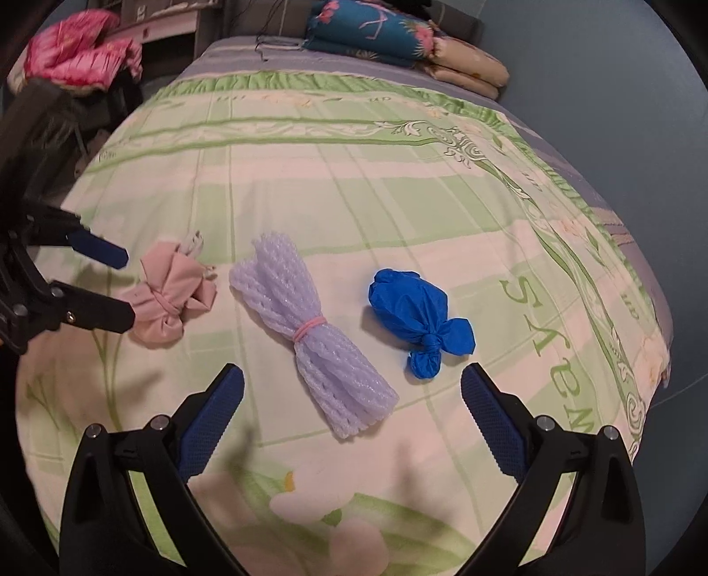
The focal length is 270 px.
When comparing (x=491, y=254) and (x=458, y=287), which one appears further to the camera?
(x=491, y=254)

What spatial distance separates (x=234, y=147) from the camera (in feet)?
1.041

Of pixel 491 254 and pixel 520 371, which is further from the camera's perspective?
pixel 491 254

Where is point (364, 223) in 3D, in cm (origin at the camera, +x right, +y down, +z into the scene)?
(1.2, -6.9, 28.3)

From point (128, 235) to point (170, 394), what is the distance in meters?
0.171

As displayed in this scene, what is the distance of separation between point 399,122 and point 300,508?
2.006 ft

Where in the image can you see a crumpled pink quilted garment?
[79,58]

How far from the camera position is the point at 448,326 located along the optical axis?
205 millimetres

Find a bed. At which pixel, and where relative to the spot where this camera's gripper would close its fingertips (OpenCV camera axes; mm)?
[354,186], offset (-1, -160, 189)

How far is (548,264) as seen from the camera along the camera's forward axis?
315 millimetres

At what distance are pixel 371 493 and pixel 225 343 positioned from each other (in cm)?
14.5

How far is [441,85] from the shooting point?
1.052m

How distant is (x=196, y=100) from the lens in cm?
40.2

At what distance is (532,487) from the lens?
41mm

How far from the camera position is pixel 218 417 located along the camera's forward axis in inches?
3.36

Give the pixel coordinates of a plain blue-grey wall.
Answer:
(597,66)

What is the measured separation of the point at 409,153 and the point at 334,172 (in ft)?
0.521

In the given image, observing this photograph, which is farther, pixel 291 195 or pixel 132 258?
pixel 291 195

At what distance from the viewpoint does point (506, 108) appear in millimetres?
1316

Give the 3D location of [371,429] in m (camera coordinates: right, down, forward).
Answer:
(0.012, 0.097, 0.169)
